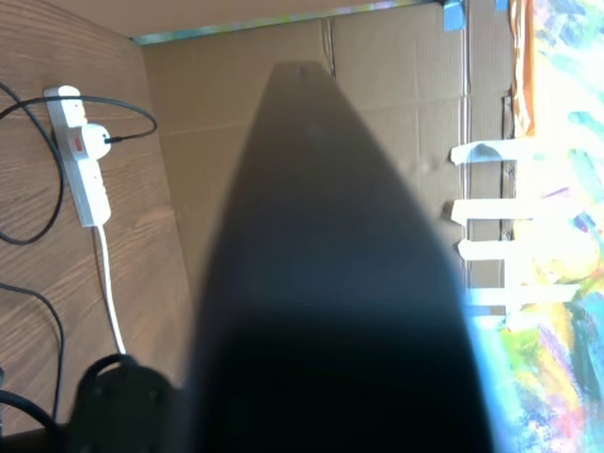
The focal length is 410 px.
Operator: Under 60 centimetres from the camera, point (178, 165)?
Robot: no
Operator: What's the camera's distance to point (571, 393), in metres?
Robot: 1.231 metres
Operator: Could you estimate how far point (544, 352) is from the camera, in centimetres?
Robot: 119.2 centimetres
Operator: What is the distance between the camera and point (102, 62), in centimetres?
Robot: 73.4 centimetres
